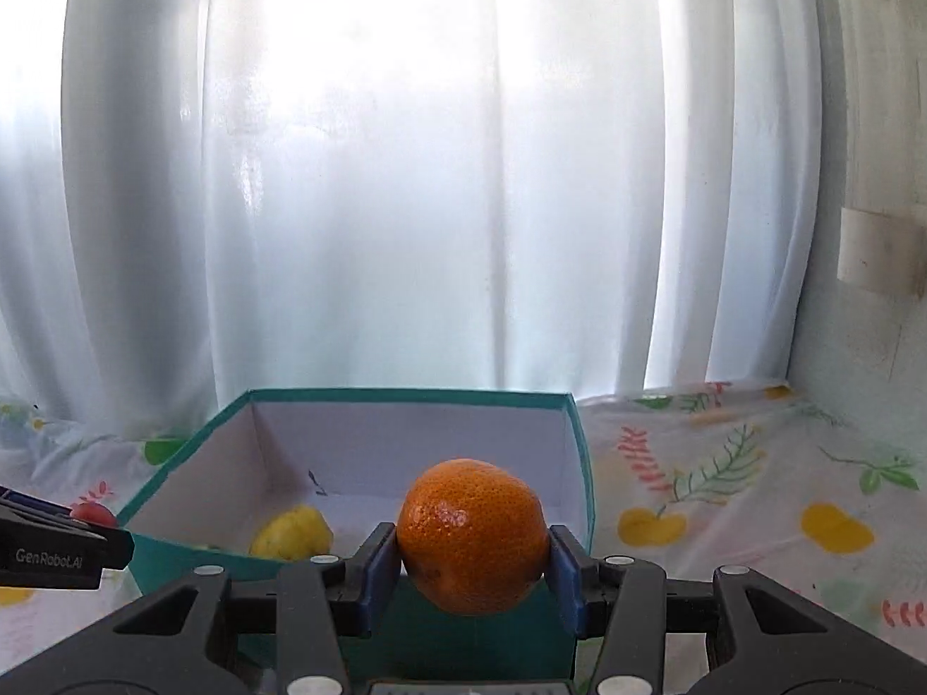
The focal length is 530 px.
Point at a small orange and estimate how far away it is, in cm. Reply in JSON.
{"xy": [471, 535], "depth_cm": 11.8}
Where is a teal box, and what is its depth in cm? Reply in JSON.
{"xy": [334, 449], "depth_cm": 46.3}
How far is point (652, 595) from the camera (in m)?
0.080
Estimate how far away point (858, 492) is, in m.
0.427
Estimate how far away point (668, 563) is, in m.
0.380
